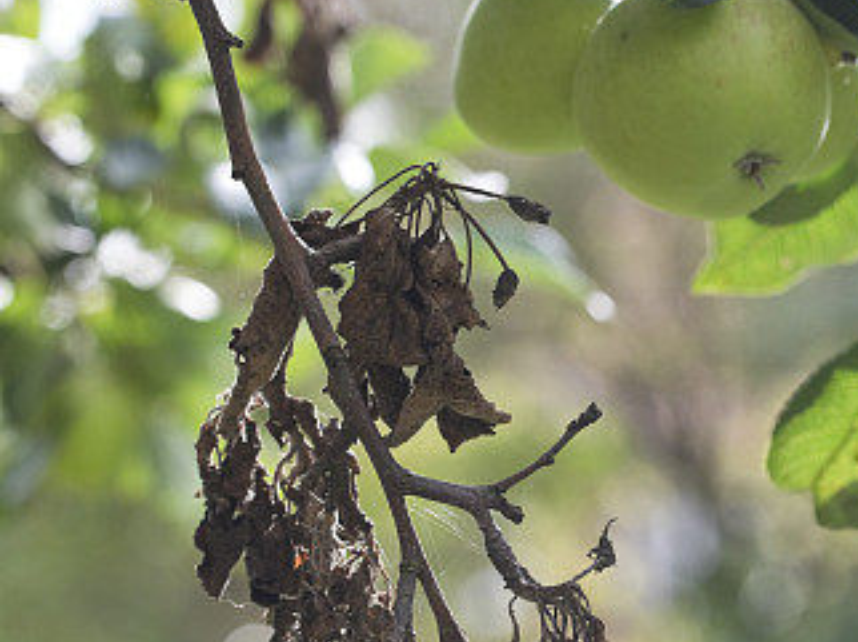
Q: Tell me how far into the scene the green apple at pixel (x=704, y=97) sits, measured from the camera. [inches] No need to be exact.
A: It's about 33 inches away.
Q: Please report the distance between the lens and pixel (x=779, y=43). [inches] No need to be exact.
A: I'd estimate 33 inches.
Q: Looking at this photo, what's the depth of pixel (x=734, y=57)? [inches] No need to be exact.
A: Approximately 33 inches.
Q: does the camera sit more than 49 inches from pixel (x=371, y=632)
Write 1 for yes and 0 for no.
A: 0
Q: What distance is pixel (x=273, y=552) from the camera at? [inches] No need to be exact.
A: The camera is 30 inches from pixel (x=273, y=552).
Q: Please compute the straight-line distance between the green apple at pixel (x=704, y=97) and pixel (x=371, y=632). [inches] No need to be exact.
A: That's roughly 7 inches.
